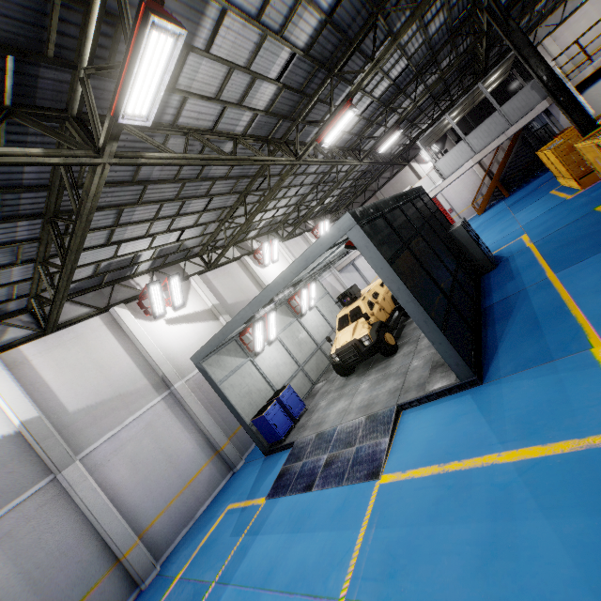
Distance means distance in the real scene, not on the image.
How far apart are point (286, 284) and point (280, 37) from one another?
6.08m

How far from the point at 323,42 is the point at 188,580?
14713mm

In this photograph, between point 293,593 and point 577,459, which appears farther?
point 293,593

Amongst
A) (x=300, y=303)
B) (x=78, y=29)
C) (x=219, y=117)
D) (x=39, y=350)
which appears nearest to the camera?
(x=78, y=29)

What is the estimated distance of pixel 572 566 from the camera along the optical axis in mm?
2910

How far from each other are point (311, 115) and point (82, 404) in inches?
519

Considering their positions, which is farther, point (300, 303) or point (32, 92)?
point (300, 303)

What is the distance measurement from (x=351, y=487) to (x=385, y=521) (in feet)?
4.50

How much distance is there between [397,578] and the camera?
3.93 meters

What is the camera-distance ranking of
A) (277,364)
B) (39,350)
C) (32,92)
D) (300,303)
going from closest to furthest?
1. (32,92)
2. (39,350)
3. (277,364)
4. (300,303)

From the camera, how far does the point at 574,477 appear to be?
3570mm

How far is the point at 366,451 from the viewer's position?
267 inches

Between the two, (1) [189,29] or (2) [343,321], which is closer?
(1) [189,29]

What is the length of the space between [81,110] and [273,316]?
914cm

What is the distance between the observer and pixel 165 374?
1174 centimetres

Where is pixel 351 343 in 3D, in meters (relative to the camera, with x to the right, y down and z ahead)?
(1.81, 1.51, 10.63)

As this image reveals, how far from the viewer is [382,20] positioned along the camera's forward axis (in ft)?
31.2

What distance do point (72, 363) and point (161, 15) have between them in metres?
10.4

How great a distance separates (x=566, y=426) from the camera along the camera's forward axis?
418 centimetres

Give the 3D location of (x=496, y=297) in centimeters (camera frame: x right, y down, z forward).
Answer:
(616, -10, 946)

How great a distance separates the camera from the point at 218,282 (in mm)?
16219

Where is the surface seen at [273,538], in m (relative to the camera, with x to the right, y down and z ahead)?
(-0.57, 5.10, 6.44)

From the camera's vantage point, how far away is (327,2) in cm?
755
